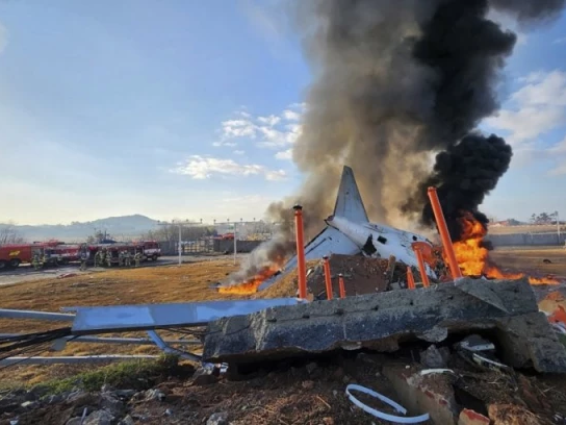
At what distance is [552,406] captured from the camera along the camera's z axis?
7.64 ft

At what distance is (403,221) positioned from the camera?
2130 centimetres

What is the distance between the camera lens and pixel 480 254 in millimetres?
16593

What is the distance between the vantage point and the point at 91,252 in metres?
33.9

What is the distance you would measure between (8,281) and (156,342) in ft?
82.1

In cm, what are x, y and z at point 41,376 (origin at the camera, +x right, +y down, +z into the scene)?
(-391, 265, 586)

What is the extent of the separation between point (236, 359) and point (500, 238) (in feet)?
150

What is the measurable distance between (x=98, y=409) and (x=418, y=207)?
1953 cm

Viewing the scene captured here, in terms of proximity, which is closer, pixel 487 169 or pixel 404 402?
pixel 404 402

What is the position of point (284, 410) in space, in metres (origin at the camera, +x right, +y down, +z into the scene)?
(0.01, 1.41, 2.52)

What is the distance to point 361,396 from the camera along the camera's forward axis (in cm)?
262

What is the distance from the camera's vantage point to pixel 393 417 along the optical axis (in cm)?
233

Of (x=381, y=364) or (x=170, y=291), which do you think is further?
(x=170, y=291)

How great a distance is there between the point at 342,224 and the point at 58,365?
33.4ft

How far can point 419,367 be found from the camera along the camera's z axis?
8.93 ft

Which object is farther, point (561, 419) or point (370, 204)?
point (370, 204)

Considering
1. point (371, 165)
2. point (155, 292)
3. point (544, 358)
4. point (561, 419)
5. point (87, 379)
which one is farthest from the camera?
point (371, 165)

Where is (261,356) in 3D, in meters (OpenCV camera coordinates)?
(-0.20, 1.34, 3.31)

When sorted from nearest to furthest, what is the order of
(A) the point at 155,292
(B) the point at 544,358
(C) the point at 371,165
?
1. (B) the point at 544,358
2. (A) the point at 155,292
3. (C) the point at 371,165

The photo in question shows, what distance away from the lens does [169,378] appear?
12.8 feet

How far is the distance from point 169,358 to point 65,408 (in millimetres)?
1349

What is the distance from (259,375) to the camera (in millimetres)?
3363

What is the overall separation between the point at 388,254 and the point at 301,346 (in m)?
9.49
